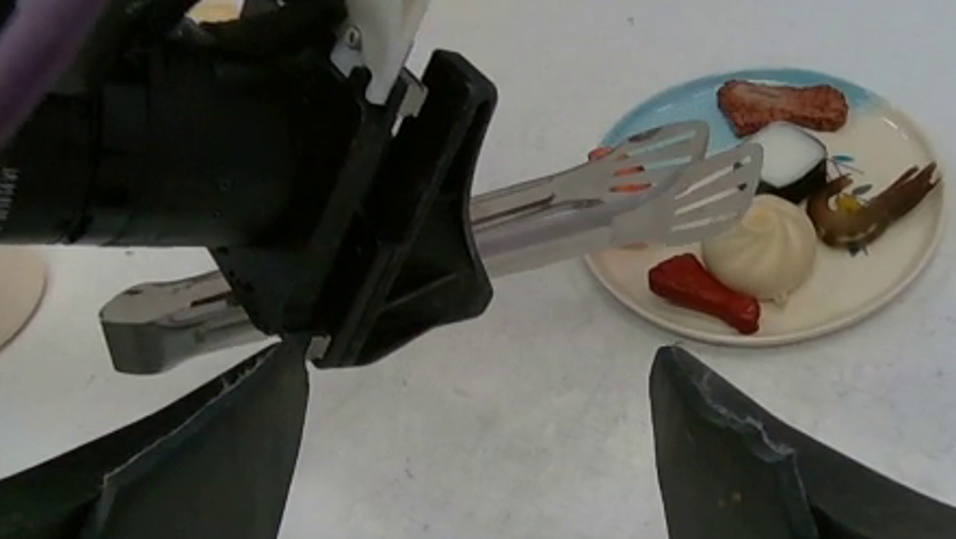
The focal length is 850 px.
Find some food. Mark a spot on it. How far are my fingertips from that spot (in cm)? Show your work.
Where the fingertips would meet: at (475, 367), depth ~ 14.9 cm
Food: at (680, 280), depth ~ 45.3 cm
Forward = object depth - fingertip depth = 45.3 - 14.9 = 30.4 cm
Right of the fingertips ~ 9.6 cm
Down from the fingertips ~ -1.3 cm
Distance = sqrt(forward**2 + right**2 + down**2) = sqrt(30.4**2 + 9.6**2 + (-1.3)**2) = 31.9 cm
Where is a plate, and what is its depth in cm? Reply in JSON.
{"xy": [883, 141], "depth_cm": 50.3}
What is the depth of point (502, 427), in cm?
45.7
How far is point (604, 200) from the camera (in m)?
0.33
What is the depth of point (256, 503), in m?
0.12
